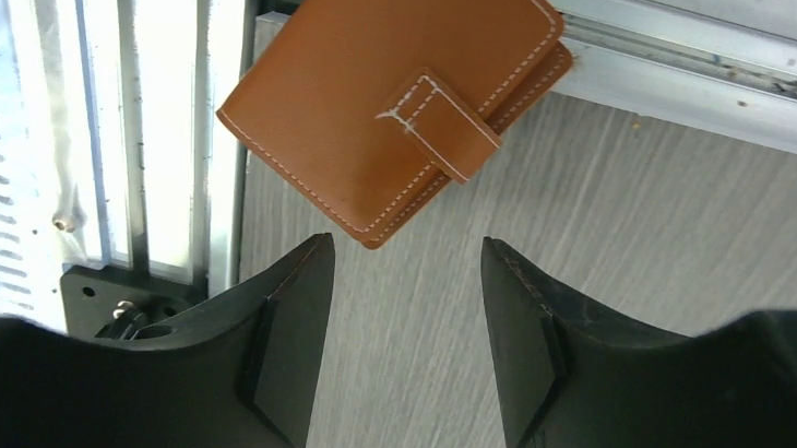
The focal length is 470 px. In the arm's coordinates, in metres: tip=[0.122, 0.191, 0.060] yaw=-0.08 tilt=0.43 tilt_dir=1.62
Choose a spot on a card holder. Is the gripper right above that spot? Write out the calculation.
Card holder: at (415, 55)
Spot straight below the gripper: (409, 205)
Offset right in the picture ≈ 0.002 m
Offset up in the picture ≈ 0.054 m
Picture right, in the arm's axes = (cos(yaw), sin(yaw)) = (cos(-0.08), sin(-0.08)) = (0.997, -0.080)
Picture up, in the arm's axes = (-sin(yaw), cos(yaw)) = (0.080, 0.997)
Move = offset right · picture right + offset up · picture up = 0.002 · (0.997, -0.080) + 0.054 · (0.080, 0.997) = (0.006, 0.054) m
Goal = tip + move = (0.122, 0.191) + (0.006, 0.054) = (0.128, 0.245) m
Length of the move = √(0.006² + 0.054²) = 0.054 m
Lined up (within 0.02 m)? 0.054 ≥ 0.02, so no
